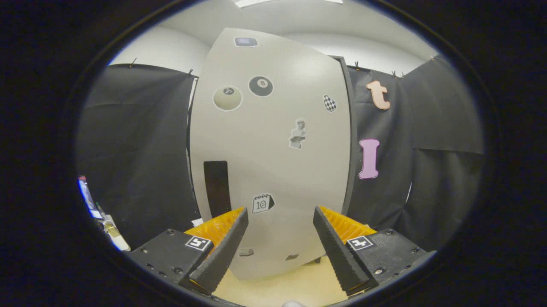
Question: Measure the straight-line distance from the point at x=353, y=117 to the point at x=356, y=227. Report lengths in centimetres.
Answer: Approximately 33.6 centimetres

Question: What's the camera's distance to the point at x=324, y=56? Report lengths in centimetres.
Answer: Approximately 27.9 centimetres

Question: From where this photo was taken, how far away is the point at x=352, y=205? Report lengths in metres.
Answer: Approximately 0.862 metres

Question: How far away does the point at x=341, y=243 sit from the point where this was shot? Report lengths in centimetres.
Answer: Approximately 7.2 centimetres

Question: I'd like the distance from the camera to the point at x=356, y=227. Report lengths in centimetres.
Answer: Approximately 9.0 centimetres

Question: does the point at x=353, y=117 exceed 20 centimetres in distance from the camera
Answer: Yep

